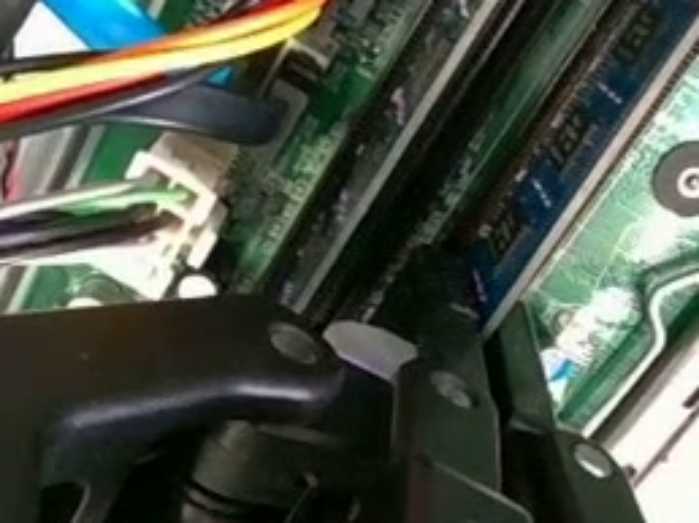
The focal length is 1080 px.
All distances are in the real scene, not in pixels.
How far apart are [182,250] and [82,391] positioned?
59mm

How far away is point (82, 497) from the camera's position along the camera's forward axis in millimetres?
97

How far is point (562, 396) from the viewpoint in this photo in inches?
7.01

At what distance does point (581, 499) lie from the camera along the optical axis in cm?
11.6

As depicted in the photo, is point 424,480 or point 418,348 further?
point 418,348

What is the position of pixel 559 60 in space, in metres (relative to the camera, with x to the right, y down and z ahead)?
(0.029, -0.028, 0.153)

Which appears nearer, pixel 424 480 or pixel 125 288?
pixel 424 480

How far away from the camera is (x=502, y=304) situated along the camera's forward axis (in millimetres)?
149

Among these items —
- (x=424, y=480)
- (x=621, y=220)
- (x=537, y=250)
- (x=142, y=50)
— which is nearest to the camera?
(x=424, y=480)

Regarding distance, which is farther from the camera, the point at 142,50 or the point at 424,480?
the point at 142,50

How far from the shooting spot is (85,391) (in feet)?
0.31

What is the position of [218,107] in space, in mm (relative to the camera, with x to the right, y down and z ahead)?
(-15, -17, 127)

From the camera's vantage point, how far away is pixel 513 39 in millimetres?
151

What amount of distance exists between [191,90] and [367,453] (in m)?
0.04

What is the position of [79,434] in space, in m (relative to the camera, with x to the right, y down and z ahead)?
(-0.023, 0.015, 0.091)

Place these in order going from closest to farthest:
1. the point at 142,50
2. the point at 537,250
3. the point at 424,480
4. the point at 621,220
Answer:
the point at 424,480 → the point at 142,50 → the point at 537,250 → the point at 621,220

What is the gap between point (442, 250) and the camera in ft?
0.53

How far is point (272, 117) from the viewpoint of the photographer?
136 mm

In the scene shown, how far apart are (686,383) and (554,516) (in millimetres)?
66

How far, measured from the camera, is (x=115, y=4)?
122 millimetres

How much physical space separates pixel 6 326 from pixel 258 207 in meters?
0.08

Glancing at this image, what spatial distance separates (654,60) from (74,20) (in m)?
0.07

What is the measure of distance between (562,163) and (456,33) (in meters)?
0.02
